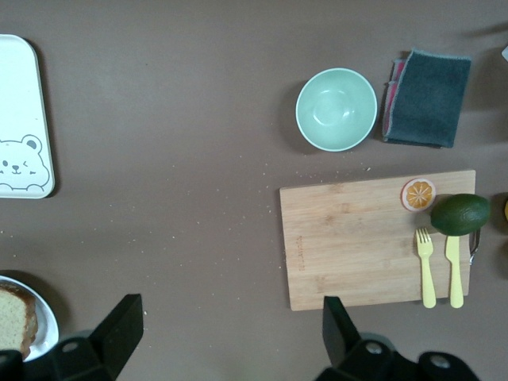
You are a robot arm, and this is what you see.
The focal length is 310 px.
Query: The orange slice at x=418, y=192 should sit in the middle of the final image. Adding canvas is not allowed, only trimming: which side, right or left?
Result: Left.
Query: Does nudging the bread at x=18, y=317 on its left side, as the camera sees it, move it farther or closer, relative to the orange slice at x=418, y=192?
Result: Closer.
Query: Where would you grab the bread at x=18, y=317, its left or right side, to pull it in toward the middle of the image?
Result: Right.
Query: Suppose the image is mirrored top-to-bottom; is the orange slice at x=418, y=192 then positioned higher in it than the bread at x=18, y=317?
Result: No.
